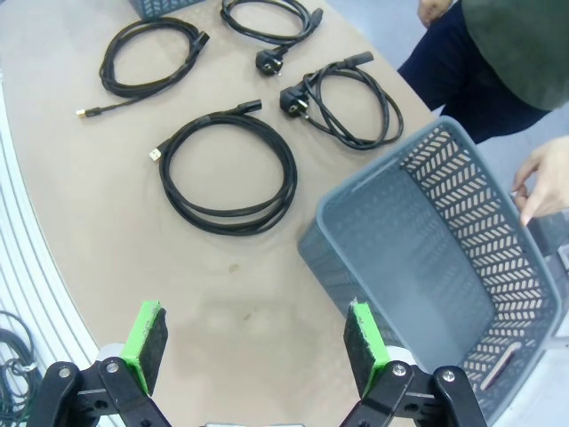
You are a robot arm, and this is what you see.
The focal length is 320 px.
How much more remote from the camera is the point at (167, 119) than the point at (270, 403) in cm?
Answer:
6.6 cm.
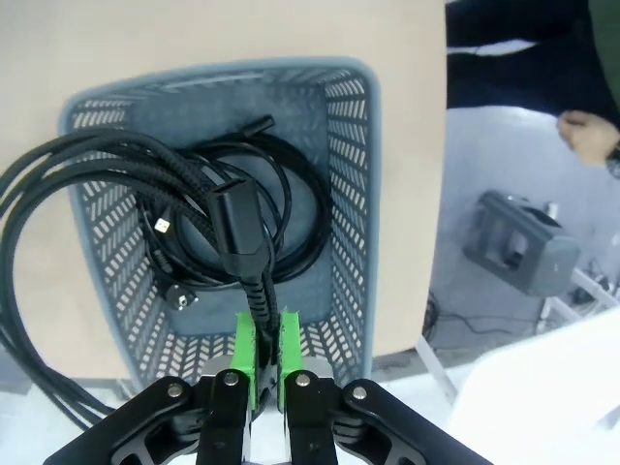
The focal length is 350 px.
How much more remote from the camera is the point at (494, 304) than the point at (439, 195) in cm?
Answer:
127.6 cm.
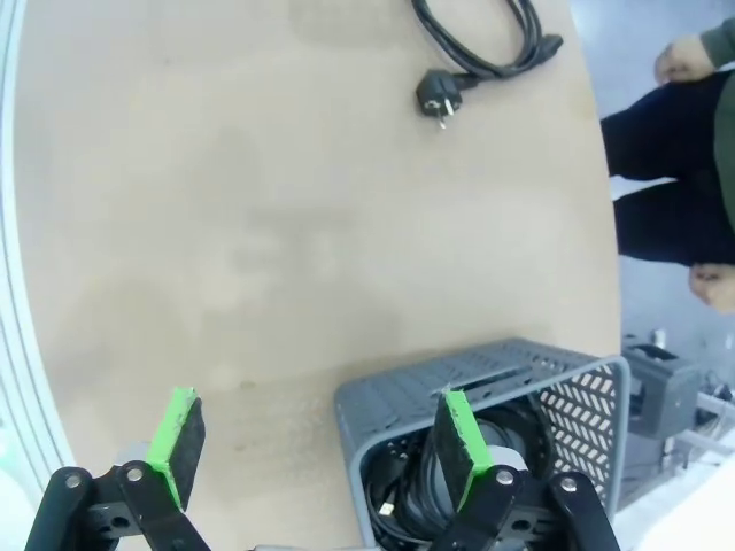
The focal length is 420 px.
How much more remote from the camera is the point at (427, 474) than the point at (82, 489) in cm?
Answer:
26.6 cm.
